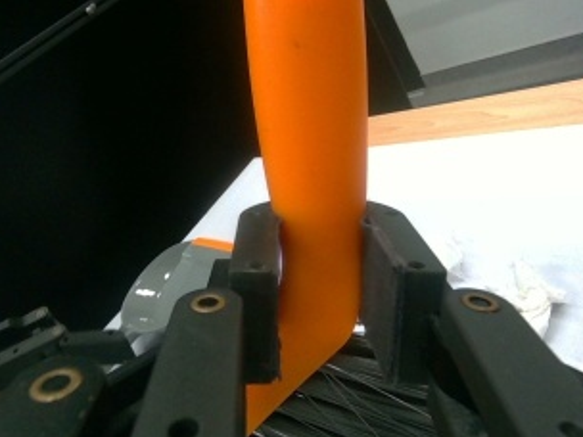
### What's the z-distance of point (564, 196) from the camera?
11.5 inches from the camera.

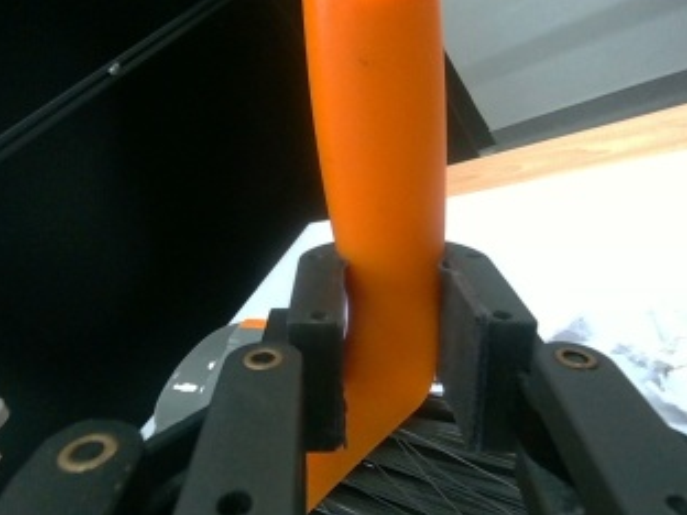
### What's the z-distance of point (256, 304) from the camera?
22.8 inches from the camera.

